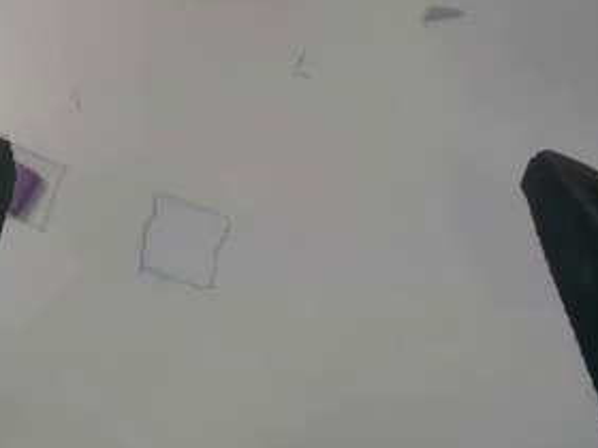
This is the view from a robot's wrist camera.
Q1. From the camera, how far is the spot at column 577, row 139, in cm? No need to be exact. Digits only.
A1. 48

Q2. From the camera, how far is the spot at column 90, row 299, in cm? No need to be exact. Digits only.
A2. 42

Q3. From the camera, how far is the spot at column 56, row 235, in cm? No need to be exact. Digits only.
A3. 42

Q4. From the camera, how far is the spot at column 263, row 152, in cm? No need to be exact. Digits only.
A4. 45

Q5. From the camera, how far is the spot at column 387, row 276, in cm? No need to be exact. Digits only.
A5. 45

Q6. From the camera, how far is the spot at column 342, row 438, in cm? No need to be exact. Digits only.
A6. 43

